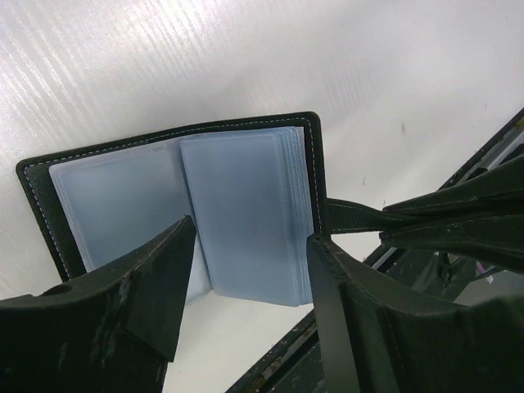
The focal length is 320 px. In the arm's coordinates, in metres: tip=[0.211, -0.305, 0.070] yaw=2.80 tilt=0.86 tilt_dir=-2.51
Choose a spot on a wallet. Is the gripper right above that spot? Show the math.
Wallet: at (246, 176)
Going straight down, the gripper lands at: (230, 230)
Gap right in the picture ≈ 0.004 m
Gap up in the picture ≈ 0.029 m
Picture right, in the arm's axes = (cos(yaw), sin(yaw)) = (cos(2.80), sin(2.80)) = (-0.942, 0.335)
Picture up, in the arm's axes = (-sin(yaw), cos(yaw)) = (-0.335, -0.942)
Move = gap right * picture right + gap up * picture up = 0.004 * (-0.942, 0.335) + 0.029 * (-0.335, -0.942) = (-0.013, -0.026) m
New position = tip + move = (0.211, -0.305) + (-0.013, -0.026) = (0.198, -0.331) m
Distance to move = sqrt((-0.013)^2 + (-0.026)^2) = 0.029 m
Lined up (within 0.02 m)? 0.029 >= 0.02, so no
